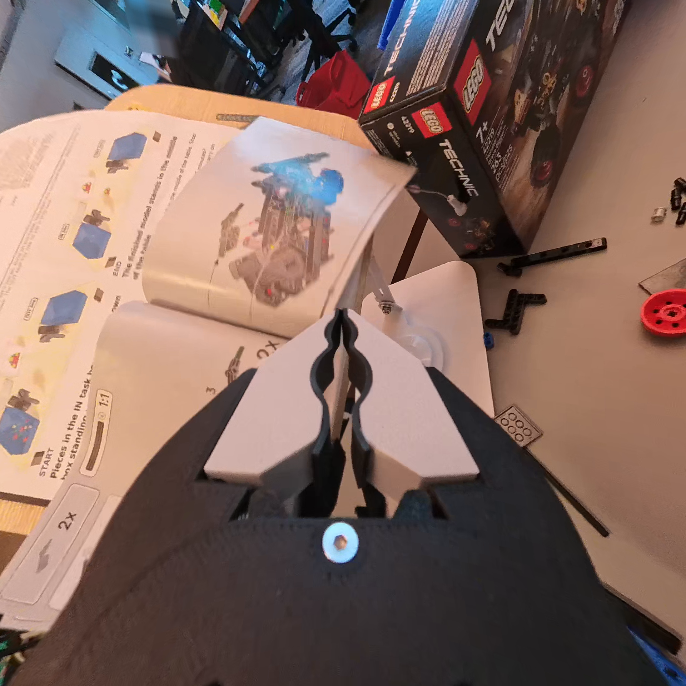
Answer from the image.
How far does the camera sit from the open instruction booklet at (167, 363)? In cm, please.
16.6
Need the farther of the point at (500, 91) and the point at (30, 533) from the camera.
point at (500, 91)
what is distance between the open instruction booklet at (167, 363) and the point at (500, 91)
In cm, please.
26.9
distance from camera to the point at (458, 466)? In cm, please.
6.5
What's the range from the camera to the point at (83, 176)? In cm, please.
22.0
